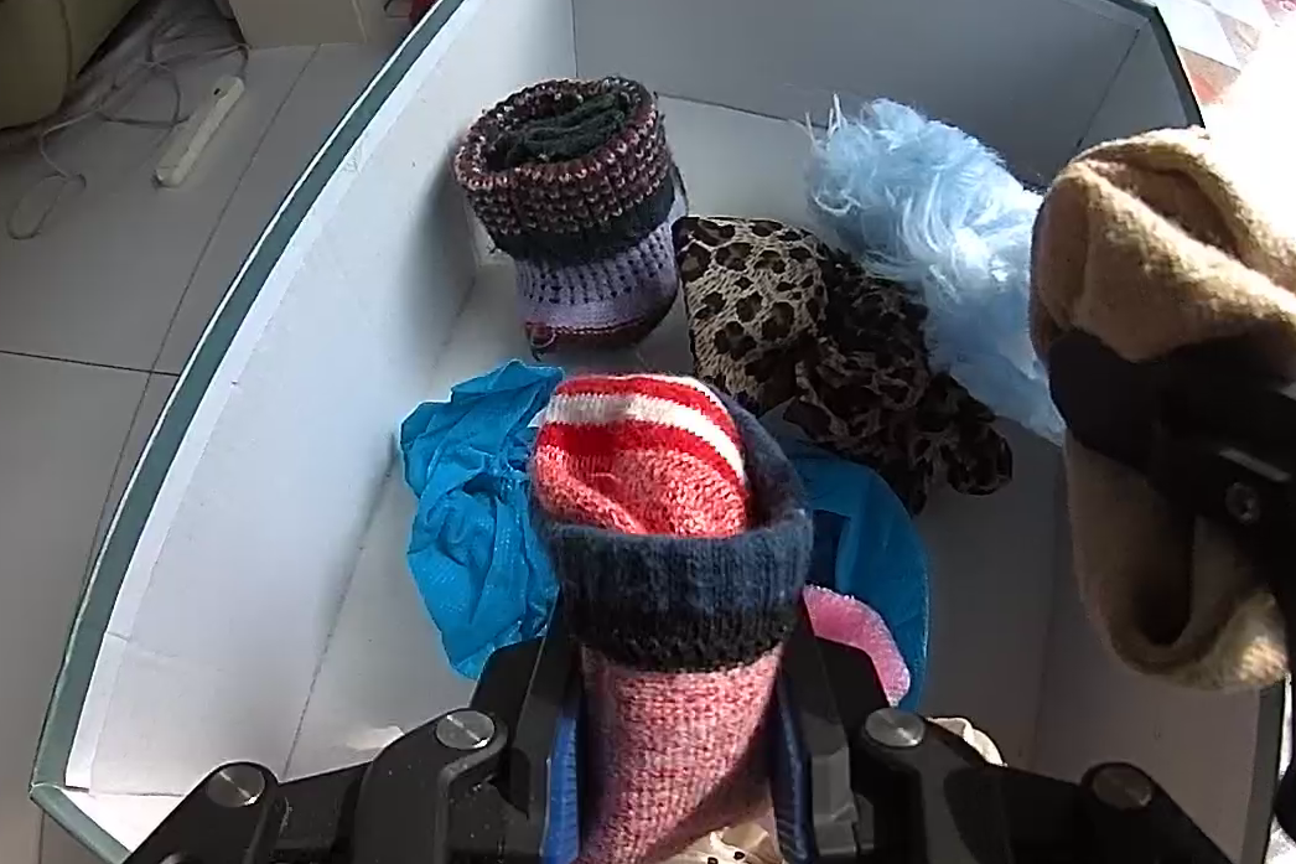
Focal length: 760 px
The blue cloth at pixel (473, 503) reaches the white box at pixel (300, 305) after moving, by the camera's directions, 28mm left, 45mm up and 38mm back.
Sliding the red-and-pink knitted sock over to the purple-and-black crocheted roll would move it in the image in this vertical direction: up.
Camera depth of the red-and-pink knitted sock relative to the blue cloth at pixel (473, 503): closer.
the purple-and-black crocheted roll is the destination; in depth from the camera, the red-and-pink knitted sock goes farther
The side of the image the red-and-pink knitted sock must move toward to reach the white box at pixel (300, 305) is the left.
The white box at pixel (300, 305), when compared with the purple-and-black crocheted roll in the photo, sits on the left.
